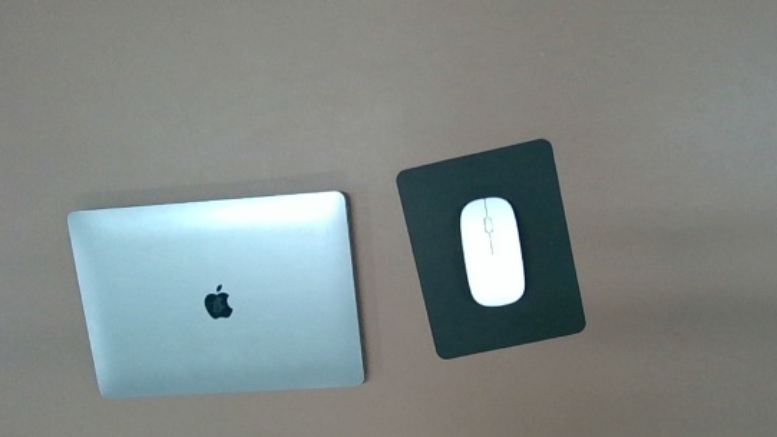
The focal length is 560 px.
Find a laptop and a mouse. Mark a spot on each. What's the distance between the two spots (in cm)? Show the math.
Laptop: pixel (215, 297), depth ≈ 59.9 cm
Mouse: pixel (492, 251), depth ≈ 56.3 cm
Gap in the image plane ≈ 30.1 cm
Depth gap = 59.9 - 56.3 = 3.6 cm
Distance = sqrt(gap in the image plane^2 + depth gap^2) = sqrt(30.1^2 + 3.6^2) = 30.3 cm
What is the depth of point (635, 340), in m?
0.598
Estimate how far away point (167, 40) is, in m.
0.568
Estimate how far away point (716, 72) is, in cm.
55.3
